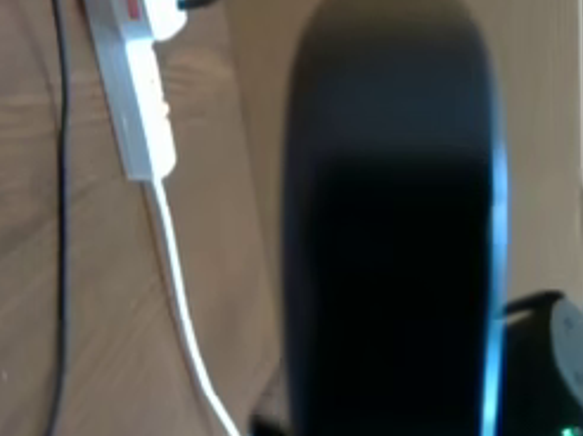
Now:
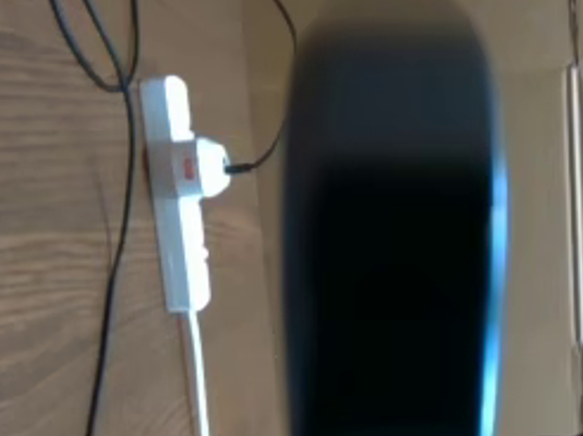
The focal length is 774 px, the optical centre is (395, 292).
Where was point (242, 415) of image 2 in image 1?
[227, 282]
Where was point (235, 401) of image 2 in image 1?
[218, 269]
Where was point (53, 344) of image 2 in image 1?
out of view
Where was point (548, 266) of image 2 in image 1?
[558, 101]
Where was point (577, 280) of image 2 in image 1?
out of view
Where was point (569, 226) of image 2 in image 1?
[582, 54]
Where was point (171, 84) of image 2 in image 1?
out of view
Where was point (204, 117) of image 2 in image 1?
out of view
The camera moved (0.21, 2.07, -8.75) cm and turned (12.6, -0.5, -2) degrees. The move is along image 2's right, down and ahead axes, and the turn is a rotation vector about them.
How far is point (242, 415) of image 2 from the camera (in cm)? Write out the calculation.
Match in image 1: (227, 282)
Lens distortion: small
With the camera's turn undone = (227, 282) rotated by (-12.6, 0.5, 2) degrees = (228, 448)
Disparity in y = 448 - 415 = 33 px
Pixels from centre = 448 - 292 = 156 px
Depth = (focal length * move down - pixels from centre * move ahead) / disparity = (774 * 2.07 - 156 * (-8.75)) / 33 = (1602.18 - (-1365)) / 33 = 2967.18 / 33 = 89.9 cm
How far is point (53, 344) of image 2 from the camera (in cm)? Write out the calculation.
Match in image 1: out of view, so can't triangulate
Estimated depth ≈ 48.2 cm
